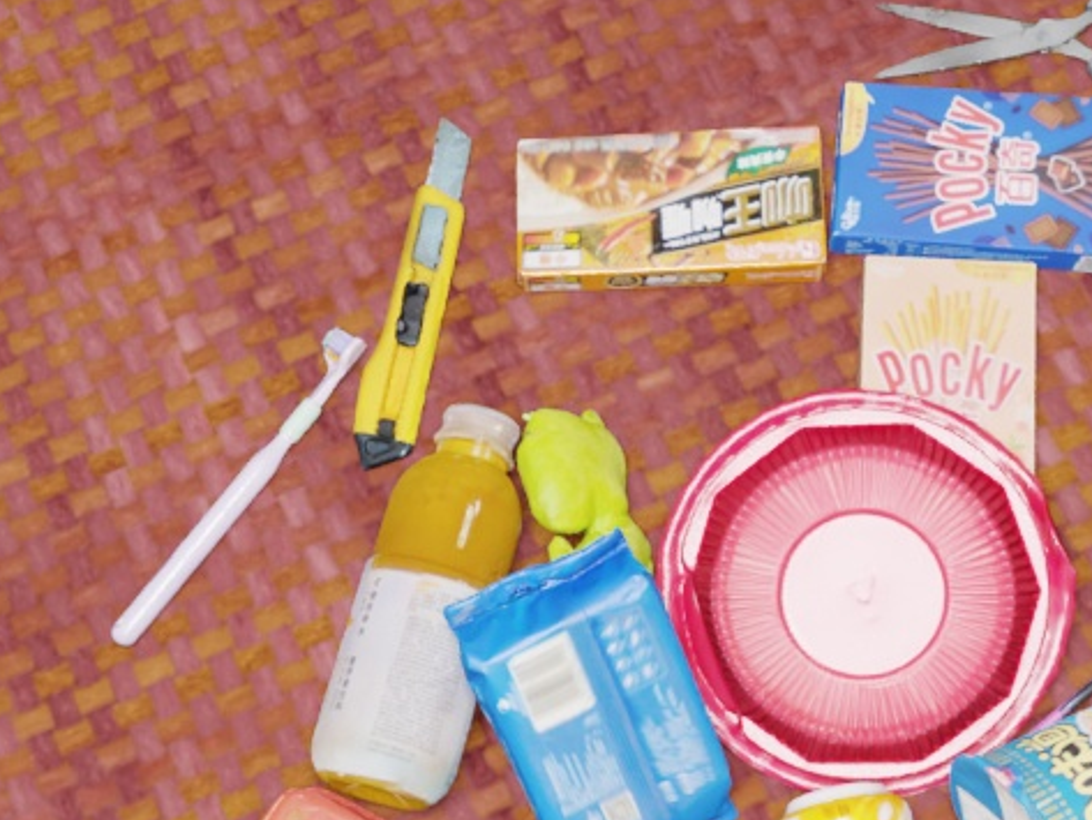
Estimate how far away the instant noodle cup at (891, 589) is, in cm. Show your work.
Edges: (658, 584), (1075, 584)
Real size across the view ≈ 18.9 cm
Size in pixels = 1075 − 658 = 417 px
Focal length ≈ 2120 px
Depth = focal length × real size ÷ size in pixels = 2120 × 18.9 ÷ 417 = 96.1 cm
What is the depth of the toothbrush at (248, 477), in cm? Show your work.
Edges: (352, 333), (122, 647)
Real size across the view ≈ 19.1 cm
Size in pixels = √((352 − 122)² + (647 − 333)²) = 389 px
Depth = focal length × real size ÷ size in pixels = 2120 × 19.1 ÷ 389 = 104.1 cm
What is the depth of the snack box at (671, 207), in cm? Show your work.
Edges: (516, 216), (826, 201)
Real size across the view ≈ 15.5 cm
Size in pixels = √((826 − 516)² + (216 − 201)²) = 310 px
Depth = focal length × real size ÷ size in pixels = 2120 × 15.5 ÷ 310 = 106.0 cm
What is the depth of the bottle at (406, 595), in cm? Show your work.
Edges: (488, 406), (368, 802)
Real size across the view ≈ 19.4 cm
Size in pixels = √((488 − 368)² + (802 − 406)²) = 414 px
Depth = focal length × real size ÷ size in pixels = 2120 × 19.4 ÷ 414 = 99.3 cm
